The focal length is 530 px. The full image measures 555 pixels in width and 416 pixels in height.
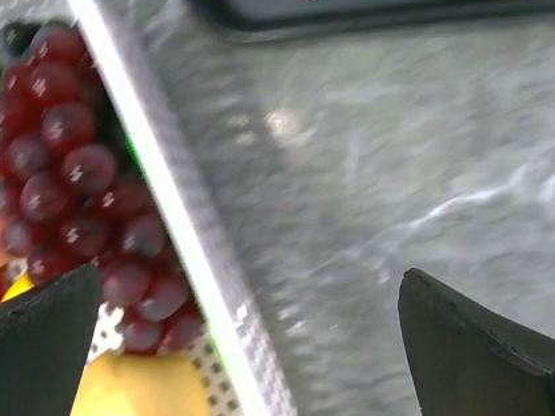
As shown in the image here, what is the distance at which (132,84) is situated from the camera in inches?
8.27

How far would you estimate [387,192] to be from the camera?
272mm

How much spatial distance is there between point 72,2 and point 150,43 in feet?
0.289

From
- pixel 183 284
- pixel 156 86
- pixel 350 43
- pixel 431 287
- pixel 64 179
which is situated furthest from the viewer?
pixel 156 86

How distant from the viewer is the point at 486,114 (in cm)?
25.5

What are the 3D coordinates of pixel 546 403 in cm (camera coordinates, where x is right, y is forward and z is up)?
(3.6, 7.1, -2.6)

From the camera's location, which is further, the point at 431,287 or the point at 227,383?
the point at 227,383

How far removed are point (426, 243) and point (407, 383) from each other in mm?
77

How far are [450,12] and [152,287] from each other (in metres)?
0.185

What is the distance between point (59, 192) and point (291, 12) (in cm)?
14.8

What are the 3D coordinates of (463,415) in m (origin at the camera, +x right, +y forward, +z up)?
(0.036, 0.100, -0.040)

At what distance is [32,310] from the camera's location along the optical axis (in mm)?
108

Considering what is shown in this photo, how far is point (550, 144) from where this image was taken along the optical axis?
0.249m

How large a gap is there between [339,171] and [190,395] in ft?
0.460

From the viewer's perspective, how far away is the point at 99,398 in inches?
9.94

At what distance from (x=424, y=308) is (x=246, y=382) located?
10.8 cm

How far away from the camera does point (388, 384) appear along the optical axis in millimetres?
283

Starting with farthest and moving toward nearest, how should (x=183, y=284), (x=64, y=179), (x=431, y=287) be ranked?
(x=183, y=284), (x=64, y=179), (x=431, y=287)

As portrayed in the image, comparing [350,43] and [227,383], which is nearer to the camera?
[350,43]

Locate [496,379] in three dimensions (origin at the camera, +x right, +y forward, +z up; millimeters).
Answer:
(36, 86, -28)

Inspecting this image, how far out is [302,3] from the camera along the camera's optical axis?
27.0 centimetres

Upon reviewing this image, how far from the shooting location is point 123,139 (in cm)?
23.2

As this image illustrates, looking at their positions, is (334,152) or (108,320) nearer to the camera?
(334,152)
